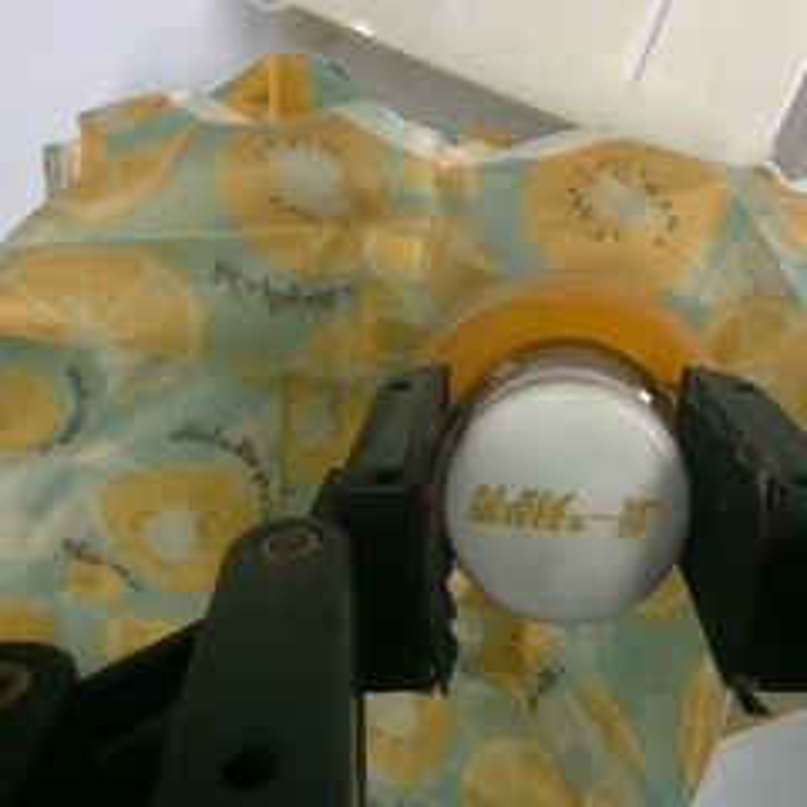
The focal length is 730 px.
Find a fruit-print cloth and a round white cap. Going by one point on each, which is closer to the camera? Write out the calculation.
Fruit-print cloth: at (267, 226), depth: about 16.8 cm
Round white cap: at (563, 485), depth: about 9.0 cm
Compare the depths: 9.0 < 16.8
Closer: round white cap
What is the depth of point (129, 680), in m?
0.066
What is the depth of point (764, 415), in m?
0.091
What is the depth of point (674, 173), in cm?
16.0
